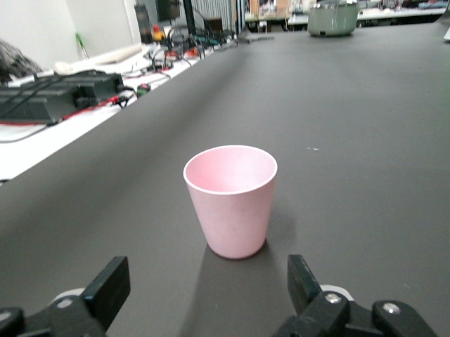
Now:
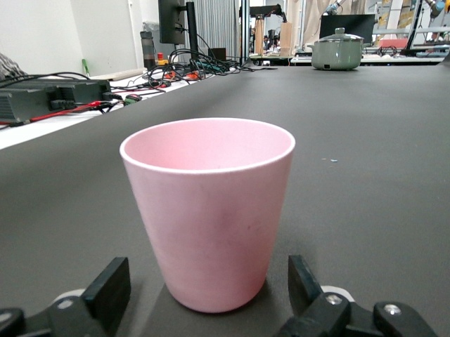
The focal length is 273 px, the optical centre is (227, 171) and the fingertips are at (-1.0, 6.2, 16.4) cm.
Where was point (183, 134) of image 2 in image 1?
[211, 160]
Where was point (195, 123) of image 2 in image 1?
[217, 151]
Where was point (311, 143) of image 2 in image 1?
[300, 132]
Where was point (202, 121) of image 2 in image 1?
[221, 148]
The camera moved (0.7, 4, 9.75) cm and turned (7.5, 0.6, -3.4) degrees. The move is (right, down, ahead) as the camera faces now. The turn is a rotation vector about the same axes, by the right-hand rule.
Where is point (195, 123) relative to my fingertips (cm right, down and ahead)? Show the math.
Match in image 1: (217, 151)
Lens distortion: small
Without the rotation = (217, 151) rotated by (-7.5, -0.6, 3.4) degrees = (214, 186)
Parallax in y = 186 - 123 = 63 px
Pixels from centre = 186 - 171 = 15 px
Depth = (focal length · move down - pixels from centre · move ahead) / parallax = (273 · 4 - 15 · 9.75) / 63 = (1092 - 146.25) / 63 = 945.75 / 63 = 15.0 cm
Right of the camera = (x - centre x) · depth / focal length = (195 - 227) · 15.0 / 273 = -1.8 cm
Down from the camera = (y - centre y) · depth / focal length = (123 - 171) · 15.0 / 273 = -2.6 cm
Offset = (right, down, depth) - fingertips = (-1.8, -2.6, 15.0) - (-1.0, 6.2, 16.4) = (-0.8, -8.8, -1.4) cm
Between the fingers? no
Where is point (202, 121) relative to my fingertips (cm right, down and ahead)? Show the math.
Match in image 1: (221, 148)
Lens distortion: small
Without the rotation = (221, 148) rotated by (-7.5, -0.6, 3.4) degrees = (218, 183)
Parallax in y = 183 - 121 = 62 px
Pixels from centre = 183 - 171 = 12 px
Depth = (focal length · move down - pixels from centre · move ahead) / parallax = (273 · 4 - 12 · 9.75) / 62 = (1092 - 117) / 62 = 975 / 62 = 15.7 cm
Right of the camera = (x - centre x) · depth / focal length = (202 - 227) · 15.7 / 273 = -1.4 cm
Down from the camera = (y - centre y) · depth / focal length = (121 - 171) · 15.7 / 273 = -2.9 cm
Offset = (right, down, depth) - fingertips = (-1.4, -2.9, 15.7) - (-1.0, 6.2, 16.4) = (-0.4, -9.1, -0.7) cm
Between the fingers? no
